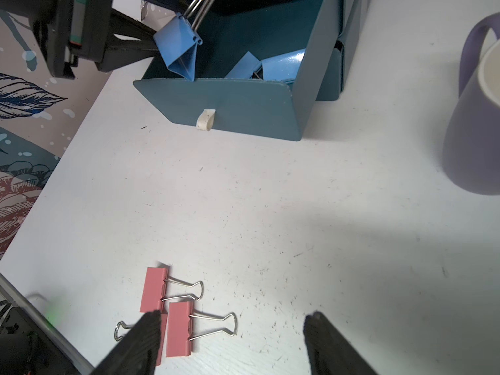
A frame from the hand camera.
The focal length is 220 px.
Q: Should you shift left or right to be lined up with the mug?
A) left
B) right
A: B)
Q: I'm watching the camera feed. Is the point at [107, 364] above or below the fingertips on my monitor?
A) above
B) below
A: B)
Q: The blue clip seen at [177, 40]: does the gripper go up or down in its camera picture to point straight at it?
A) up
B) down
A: A)
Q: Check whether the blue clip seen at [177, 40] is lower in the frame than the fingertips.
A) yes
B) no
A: B)
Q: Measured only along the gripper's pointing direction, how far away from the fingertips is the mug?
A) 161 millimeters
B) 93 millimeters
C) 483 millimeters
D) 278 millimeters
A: B)
